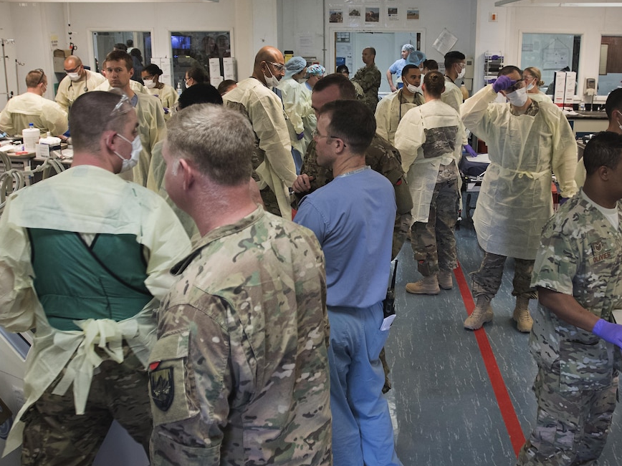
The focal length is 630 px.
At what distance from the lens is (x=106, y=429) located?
2355 millimetres

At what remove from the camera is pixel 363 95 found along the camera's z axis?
25.8 feet

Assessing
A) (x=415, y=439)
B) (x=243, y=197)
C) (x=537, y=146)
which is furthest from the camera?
(x=537, y=146)

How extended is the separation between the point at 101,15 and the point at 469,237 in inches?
346

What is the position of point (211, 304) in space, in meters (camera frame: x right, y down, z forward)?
(-0.21, 0.16, 1.44)

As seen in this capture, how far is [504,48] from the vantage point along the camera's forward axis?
11.2 m

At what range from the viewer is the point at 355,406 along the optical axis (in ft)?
8.83

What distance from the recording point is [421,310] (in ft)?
15.8

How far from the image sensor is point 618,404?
3.54m

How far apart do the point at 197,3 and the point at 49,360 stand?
35.1ft

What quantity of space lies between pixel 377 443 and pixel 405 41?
35.0ft

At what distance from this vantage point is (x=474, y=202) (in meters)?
7.28

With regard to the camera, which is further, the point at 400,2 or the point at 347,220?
the point at 400,2

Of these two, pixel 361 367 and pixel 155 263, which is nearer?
pixel 155 263

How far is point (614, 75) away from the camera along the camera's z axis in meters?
11.7

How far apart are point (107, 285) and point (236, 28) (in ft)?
34.2

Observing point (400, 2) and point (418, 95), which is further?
point (400, 2)

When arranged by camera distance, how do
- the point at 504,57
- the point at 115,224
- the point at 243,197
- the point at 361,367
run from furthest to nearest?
the point at 504,57 → the point at 361,367 → the point at 115,224 → the point at 243,197

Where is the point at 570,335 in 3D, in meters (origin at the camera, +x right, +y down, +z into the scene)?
(1.00, 0.39, 2.36)

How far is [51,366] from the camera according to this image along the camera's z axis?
211 centimetres

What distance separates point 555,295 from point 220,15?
35.1 ft

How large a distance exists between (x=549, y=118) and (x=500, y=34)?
7.66 meters

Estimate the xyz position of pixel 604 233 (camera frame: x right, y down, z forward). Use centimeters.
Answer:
(111, 0, 229)
